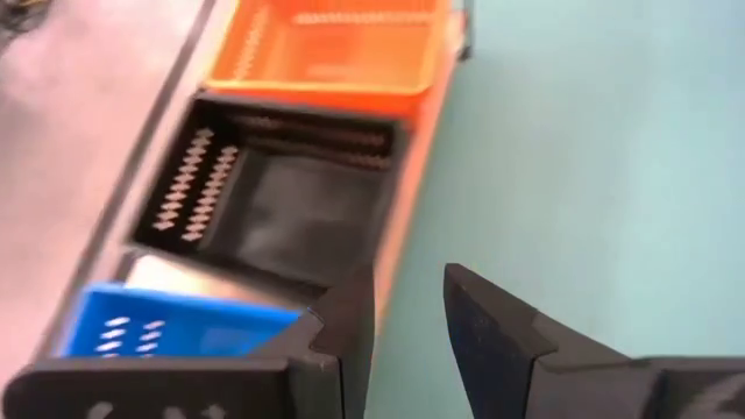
Prompt: Checking alignment with the black basket @ (272, 193): does the arm go left or right?
Response: left

Prompt: what correction lines the end effector up with the blue basket @ (135, 321)? horizontal and vertical
Round it.
Response: 16 centimetres to the left / 9 centimetres down

Prompt: Would a 18 centimetres advance of the TCP along its approach vector fall short of the blue basket @ (135, 321)? Write 1 for yes and 0 for no.
Response: 0

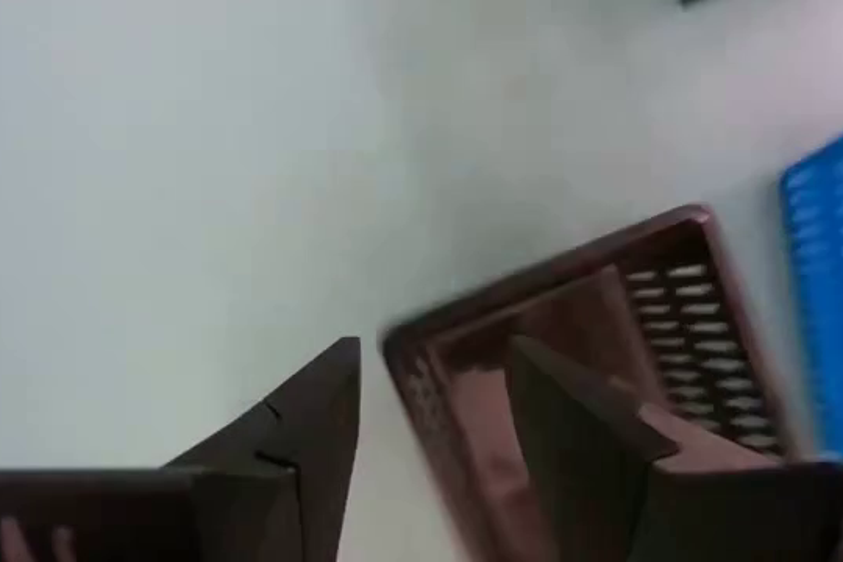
Prompt: Checking alignment with the blue basket @ (840, 186): does the arm go left or right?
Response: right

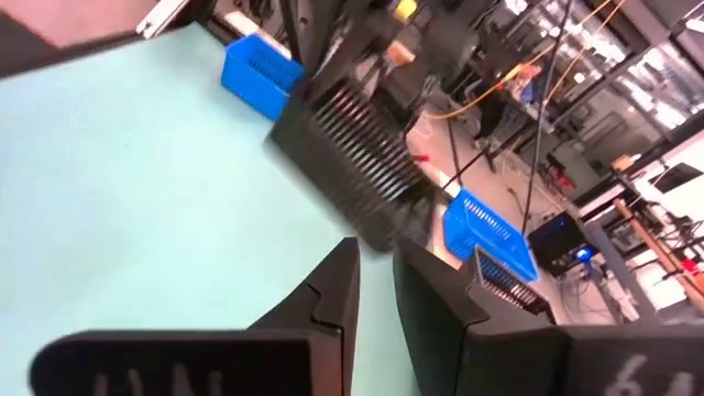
Prompt: Checking alignment with the black basket @ (492, 278): does the arm go left or right?
Response: right

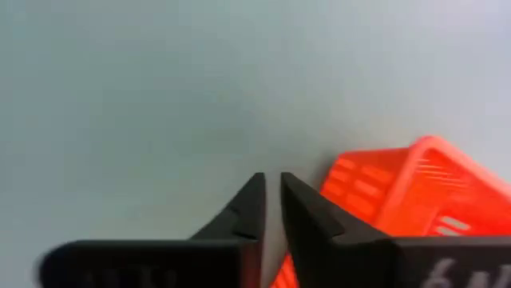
Prompt: Checking alignment with the basket @ (398, 177): does the arm go left or right?
Response: right

